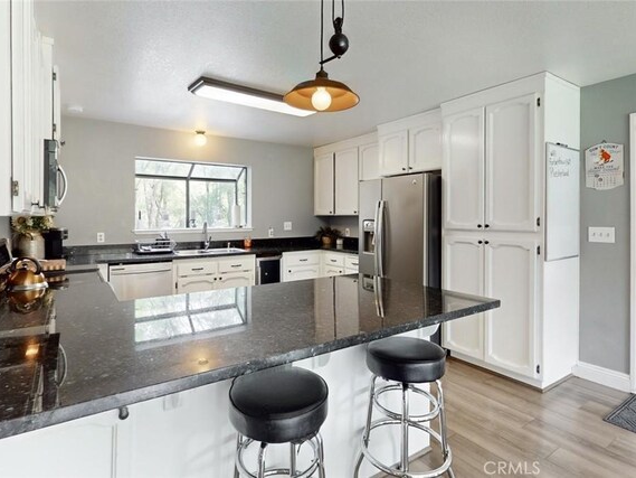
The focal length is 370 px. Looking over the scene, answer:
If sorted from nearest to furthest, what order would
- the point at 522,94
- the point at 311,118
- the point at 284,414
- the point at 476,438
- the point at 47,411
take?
the point at 47,411 < the point at 284,414 < the point at 476,438 < the point at 522,94 < the point at 311,118

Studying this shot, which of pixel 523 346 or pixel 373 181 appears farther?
pixel 373 181

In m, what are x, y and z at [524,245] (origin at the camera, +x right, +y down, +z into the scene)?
(1.56, 0.05, 2.82)

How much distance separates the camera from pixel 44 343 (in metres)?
1.09

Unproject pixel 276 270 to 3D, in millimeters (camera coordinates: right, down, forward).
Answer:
(-495, 374, 4463)

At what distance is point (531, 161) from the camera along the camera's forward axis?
2.74 m

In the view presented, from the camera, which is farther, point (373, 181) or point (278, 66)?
point (373, 181)

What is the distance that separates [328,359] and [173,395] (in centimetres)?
64

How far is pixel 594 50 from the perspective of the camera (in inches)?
90.9

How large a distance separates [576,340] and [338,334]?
2.78 metres

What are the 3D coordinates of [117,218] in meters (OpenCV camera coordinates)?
(-2.15, -0.22, 3.99)

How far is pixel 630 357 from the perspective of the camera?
2721mm

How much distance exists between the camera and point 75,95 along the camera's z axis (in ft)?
10.0

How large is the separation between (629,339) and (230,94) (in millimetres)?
3469

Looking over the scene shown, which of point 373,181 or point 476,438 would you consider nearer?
point 476,438

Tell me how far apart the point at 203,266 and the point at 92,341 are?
9.49ft

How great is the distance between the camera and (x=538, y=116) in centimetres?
269

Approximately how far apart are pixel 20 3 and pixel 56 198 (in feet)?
2.84

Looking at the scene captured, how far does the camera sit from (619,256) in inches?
110

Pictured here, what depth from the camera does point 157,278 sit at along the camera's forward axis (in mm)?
3632

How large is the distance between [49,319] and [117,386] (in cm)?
84

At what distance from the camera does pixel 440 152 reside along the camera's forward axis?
3.48 metres

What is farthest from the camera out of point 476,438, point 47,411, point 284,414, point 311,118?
point 311,118
